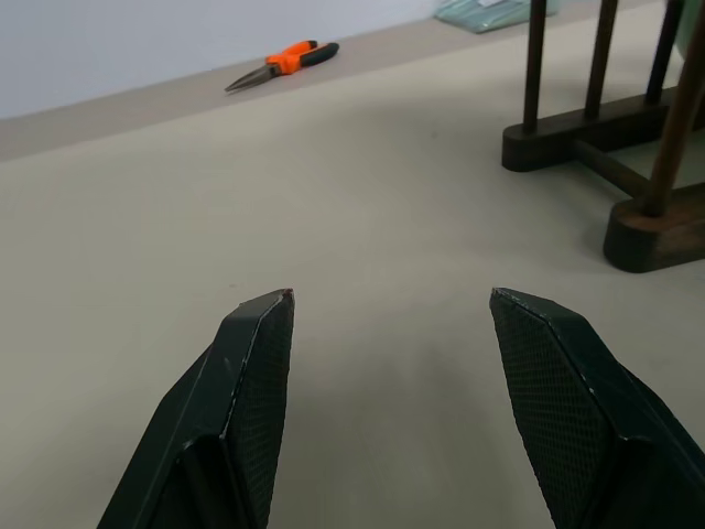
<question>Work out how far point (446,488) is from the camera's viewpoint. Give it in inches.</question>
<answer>The depth is 4.1 in.</answer>
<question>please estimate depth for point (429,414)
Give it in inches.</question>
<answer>It's roughly 4.8 in from the lens.</answer>
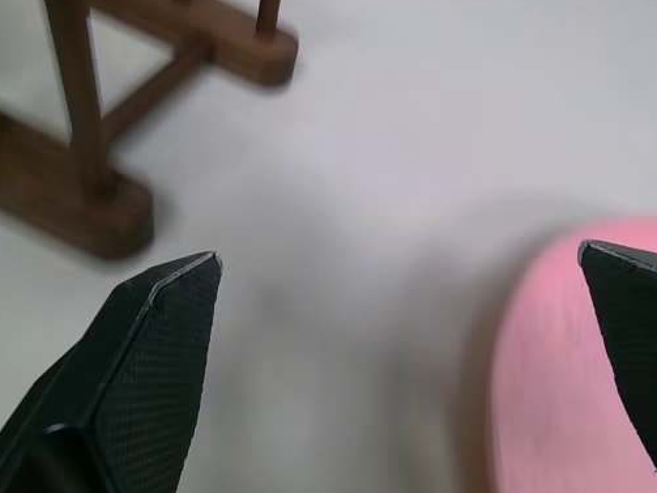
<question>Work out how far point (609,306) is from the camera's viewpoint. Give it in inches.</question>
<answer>The depth is 3.5 in.</answer>
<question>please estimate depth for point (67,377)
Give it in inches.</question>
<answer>It's roughly 2.5 in from the lens.</answer>
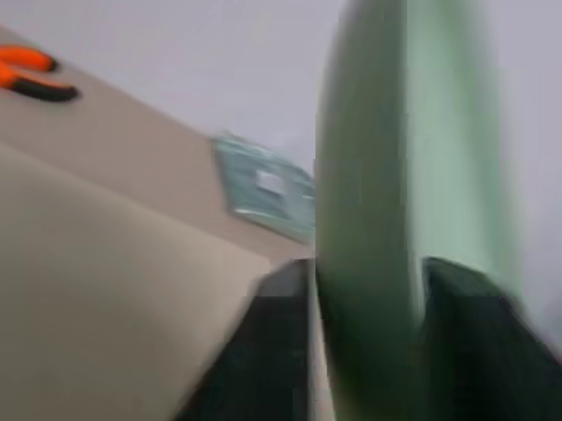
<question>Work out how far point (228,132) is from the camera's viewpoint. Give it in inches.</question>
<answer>The depth is 25.4 in.</answer>
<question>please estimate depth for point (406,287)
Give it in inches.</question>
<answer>It's roughly 3.1 in from the lens.</answer>
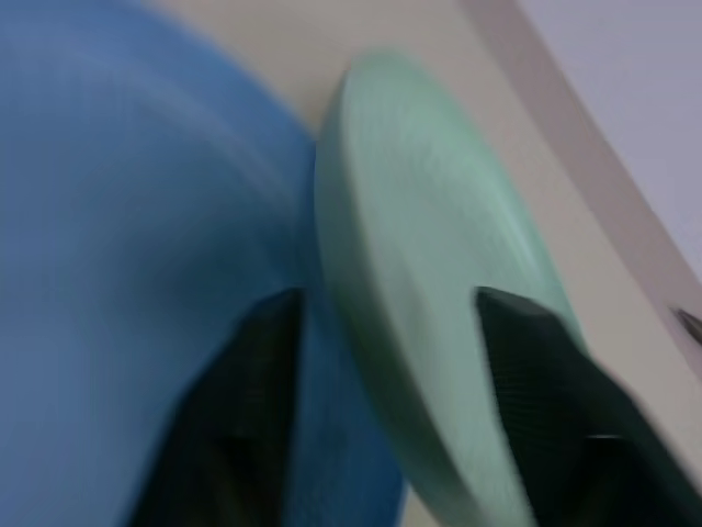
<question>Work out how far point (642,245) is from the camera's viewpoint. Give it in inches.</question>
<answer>The depth is 17.2 in.</answer>
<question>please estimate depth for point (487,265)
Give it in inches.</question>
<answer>It's roughly 8.5 in from the lens.</answer>
